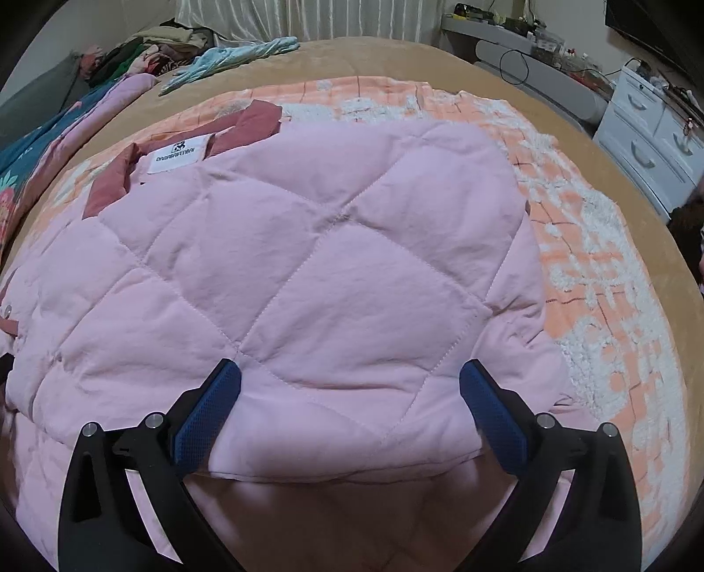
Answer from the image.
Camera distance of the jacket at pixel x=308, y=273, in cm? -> 11 cm or so.
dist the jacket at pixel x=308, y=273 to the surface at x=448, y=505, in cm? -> About 12 cm apart.
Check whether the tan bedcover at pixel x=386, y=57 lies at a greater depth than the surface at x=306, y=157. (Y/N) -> Y
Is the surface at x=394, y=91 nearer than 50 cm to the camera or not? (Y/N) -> Y
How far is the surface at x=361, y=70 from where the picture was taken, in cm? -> Somewhere near 43 cm.
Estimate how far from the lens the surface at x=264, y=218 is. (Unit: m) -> Roughly 0.11 m.
